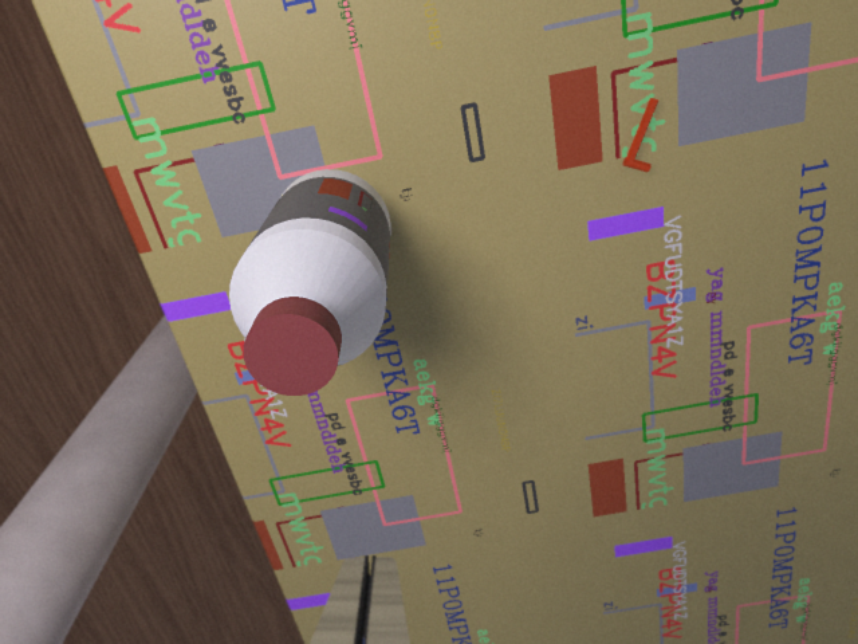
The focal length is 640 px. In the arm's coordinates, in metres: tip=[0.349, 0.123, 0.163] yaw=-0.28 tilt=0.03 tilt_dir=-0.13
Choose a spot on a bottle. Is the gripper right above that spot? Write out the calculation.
Bottle: at (313, 282)
Where the gripper would land: (393, 199)
Error right in the image ≈ -0.026 m
Error up in the image ≈ 0.003 m
Image right, in the arm's axes = (cos(yaw), sin(yaw)) = (cos(-0.28), sin(-0.28)) = (0.961, -0.276)
Image up, in the arm's axes = (-sin(yaw), cos(yaw)) = (0.276, 0.961)
Move = error right × image right + error up × image up = -0.026 × (0.961, -0.276) + 0.003 × (0.276, 0.961) = (-0.024, 0.010) m
Target = tip + move = (0.349, 0.123) + (-0.024, 0.010) = (0.325, 0.133) m
Distance to move = √((-0.024)² + 0.010²) = 0.026 m
Lined up (within 0.02 m)? 0.026 ≥ 0.02, so no
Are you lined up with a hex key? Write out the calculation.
Hex key: at (638, 140)
Where the gripper would land: (393, 199)
Error right in the image ≈ 0.117 m
Error up in the image ≈ 0.028 m
Image right, in the arm's axes = (cos(yaw), sin(yaw)) = (cos(-0.28), sin(-0.28)) = (0.961, -0.276)
Image up, in the arm's axes = (-sin(yaw), cos(yaw)) = (0.276, 0.961)
Move = error right × image right + error up × image up = 0.117 × (0.961, -0.276) + 0.028 × (0.276, 0.961) = (0.120, -0.005) m
Target = tip + move = (0.349, 0.123) + (0.120, -0.005) = (0.469, 0.118) m
Distance to move = √(0.120² + (-0.005)²) = 0.120 m
Lined up (within 0.02 m)? 0.120 ≥ 0.02, so no
